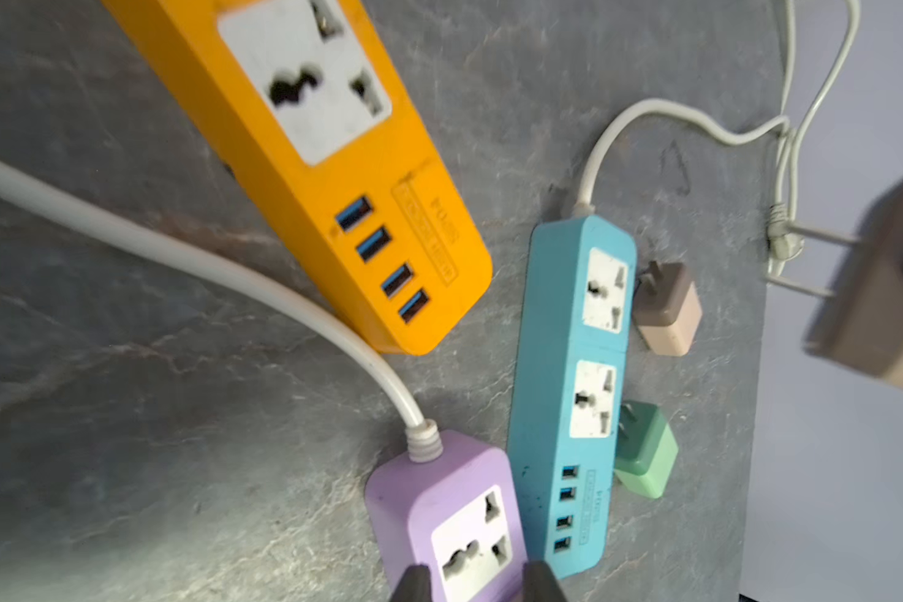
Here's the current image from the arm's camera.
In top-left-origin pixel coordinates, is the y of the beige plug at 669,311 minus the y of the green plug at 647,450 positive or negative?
negative

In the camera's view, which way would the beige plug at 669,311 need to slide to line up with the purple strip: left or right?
left

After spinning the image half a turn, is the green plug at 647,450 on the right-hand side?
no

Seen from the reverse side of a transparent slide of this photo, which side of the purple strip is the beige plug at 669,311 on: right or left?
left

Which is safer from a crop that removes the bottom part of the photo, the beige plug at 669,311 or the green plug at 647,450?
the beige plug

